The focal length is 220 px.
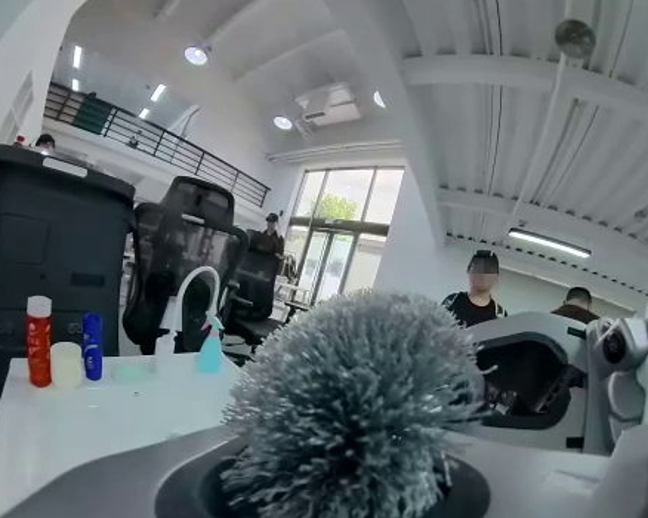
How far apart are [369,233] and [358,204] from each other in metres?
0.774

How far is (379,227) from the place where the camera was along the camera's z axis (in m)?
4.765

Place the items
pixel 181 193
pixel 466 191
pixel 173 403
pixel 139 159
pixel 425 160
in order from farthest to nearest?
pixel 139 159 > pixel 466 191 > pixel 425 160 > pixel 181 193 > pixel 173 403

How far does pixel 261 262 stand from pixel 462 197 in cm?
261.3

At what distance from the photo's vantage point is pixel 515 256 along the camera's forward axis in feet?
11.177

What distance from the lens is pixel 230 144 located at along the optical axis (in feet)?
16.843

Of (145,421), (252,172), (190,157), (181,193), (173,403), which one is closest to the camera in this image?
(145,421)

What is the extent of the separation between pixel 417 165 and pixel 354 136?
3.188m

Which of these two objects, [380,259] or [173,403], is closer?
[173,403]

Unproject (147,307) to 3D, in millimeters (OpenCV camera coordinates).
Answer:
(-782, 180, 821)

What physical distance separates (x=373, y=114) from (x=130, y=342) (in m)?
5.588

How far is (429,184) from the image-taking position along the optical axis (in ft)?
8.006

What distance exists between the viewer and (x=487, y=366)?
0.402 ft

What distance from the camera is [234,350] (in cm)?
152.4

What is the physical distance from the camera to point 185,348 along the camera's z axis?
0.856 metres

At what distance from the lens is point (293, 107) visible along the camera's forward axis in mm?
4923

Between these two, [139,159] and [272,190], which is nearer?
[139,159]

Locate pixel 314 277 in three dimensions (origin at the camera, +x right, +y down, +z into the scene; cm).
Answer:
(-22.9, 43.2, 529.8)

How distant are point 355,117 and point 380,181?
1.548m

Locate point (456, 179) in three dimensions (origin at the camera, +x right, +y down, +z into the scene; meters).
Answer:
(1.608, -1.029, 2.545)

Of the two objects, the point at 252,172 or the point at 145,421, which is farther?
the point at 252,172

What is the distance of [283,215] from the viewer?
5.917 metres

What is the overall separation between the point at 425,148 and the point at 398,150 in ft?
9.595
